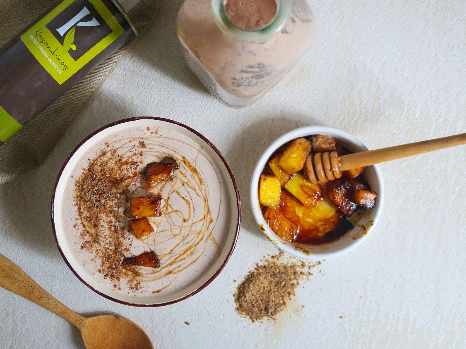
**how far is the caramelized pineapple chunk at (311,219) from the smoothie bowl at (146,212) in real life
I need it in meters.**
0.14m

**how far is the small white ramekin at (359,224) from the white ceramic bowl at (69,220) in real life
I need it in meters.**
0.25m

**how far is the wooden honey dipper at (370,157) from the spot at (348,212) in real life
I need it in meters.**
0.06m

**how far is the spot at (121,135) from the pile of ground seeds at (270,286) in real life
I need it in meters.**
0.19m

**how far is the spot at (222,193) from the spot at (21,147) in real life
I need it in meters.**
0.18m

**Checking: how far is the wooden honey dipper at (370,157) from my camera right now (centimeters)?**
41cm

